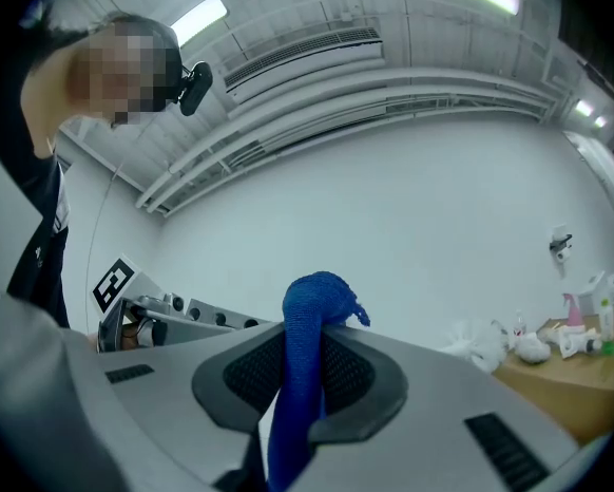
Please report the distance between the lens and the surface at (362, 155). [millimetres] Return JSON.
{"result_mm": 1160}

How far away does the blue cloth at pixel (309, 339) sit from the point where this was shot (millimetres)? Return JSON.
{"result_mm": 90}

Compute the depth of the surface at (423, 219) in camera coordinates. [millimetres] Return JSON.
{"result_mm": 829}

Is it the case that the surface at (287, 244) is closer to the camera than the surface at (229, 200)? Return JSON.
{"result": true}

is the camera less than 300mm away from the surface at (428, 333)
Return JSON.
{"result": false}

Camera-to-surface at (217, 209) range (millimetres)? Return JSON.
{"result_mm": 1510}

